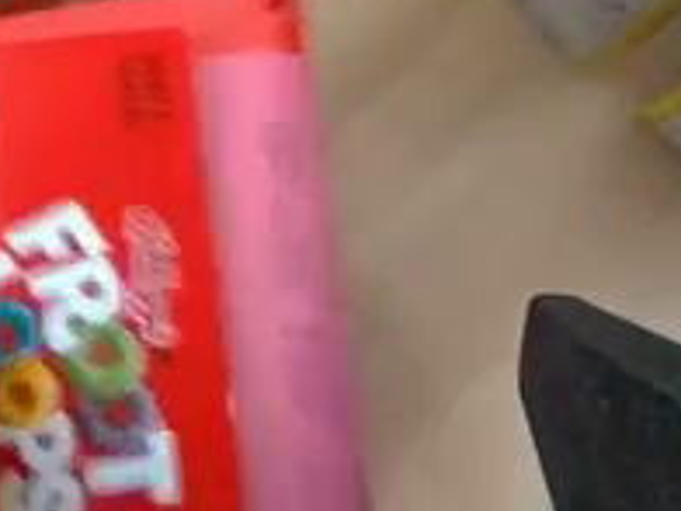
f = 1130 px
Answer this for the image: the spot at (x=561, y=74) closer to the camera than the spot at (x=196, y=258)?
no
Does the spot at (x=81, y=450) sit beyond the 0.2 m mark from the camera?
no
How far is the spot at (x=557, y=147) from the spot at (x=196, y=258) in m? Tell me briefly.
Estimated: 0.145 m.
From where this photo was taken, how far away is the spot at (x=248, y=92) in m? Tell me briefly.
Looks like 0.109 m.
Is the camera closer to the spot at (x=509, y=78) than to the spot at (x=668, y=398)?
no
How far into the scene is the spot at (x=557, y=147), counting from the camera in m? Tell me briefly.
0.238 m or so.
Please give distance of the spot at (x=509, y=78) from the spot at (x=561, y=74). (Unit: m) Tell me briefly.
Approximately 0.010 m.
